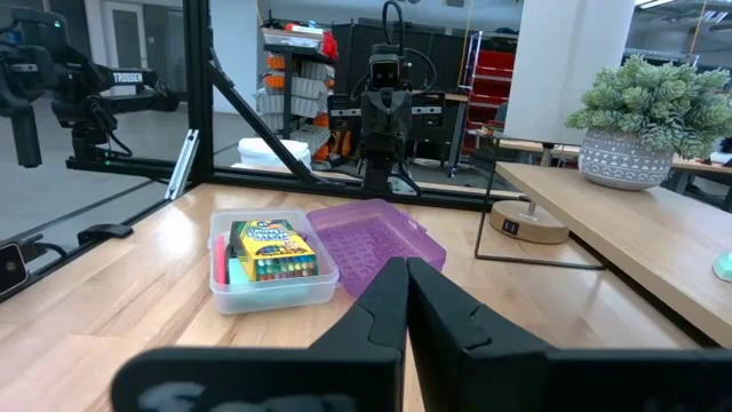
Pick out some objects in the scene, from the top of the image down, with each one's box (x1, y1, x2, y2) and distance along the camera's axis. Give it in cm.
- black metal frame: [66, 0, 485, 211], 67.7 cm
- potted green plant: [566, 56, 732, 190], 37.2 cm
- purple plastic lid: [308, 199, 446, 298], 56.6 cm
- round wooden base: [490, 200, 570, 244], 63.9 cm
- clear plastic box: [209, 208, 339, 315], 36.9 cm
- yellow crayon box: [230, 220, 318, 282], 40.6 cm
- pink marker: [214, 236, 228, 284], 40.5 cm
- black smartphone: [0, 243, 29, 298], 35.7 cm
- mint green object: [228, 258, 249, 285], 39.0 cm

